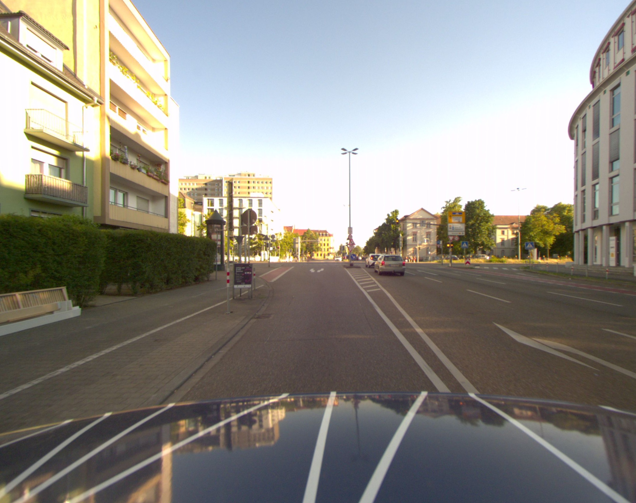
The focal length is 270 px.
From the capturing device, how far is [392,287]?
38.5 feet

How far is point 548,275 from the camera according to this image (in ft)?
65.5

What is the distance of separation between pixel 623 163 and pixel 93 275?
3302 cm

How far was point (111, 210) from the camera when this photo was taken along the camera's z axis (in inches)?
669

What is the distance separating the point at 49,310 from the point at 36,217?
35.1ft

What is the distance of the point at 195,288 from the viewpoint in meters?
13.2

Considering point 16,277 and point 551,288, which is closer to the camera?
point 16,277

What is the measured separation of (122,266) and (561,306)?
1437 centimetres

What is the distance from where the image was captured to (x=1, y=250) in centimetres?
581

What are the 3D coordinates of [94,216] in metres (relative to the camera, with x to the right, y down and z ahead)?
(-12.79, -1.96, 16.41)

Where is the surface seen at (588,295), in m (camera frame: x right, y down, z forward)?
(10.43, 1.71, 9.66)

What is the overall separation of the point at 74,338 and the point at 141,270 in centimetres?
471

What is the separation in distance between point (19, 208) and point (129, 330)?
11.9 metres

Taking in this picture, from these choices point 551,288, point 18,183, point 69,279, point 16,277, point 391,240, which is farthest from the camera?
point 391,240

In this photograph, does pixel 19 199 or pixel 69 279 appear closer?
pixel 69 279

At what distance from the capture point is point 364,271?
69.0 feet

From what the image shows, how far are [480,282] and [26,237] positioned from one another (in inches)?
675

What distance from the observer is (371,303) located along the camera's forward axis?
8.40 m

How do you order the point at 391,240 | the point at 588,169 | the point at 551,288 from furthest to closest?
the point at 391,240 > the point at 588,169 > the point at 551,288

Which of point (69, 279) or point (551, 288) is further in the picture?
point (551, 288)

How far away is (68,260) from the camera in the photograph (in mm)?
7200

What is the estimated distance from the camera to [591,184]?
23346 millimetres

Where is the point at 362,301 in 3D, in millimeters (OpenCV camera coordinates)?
(1517, 1663, 8838)
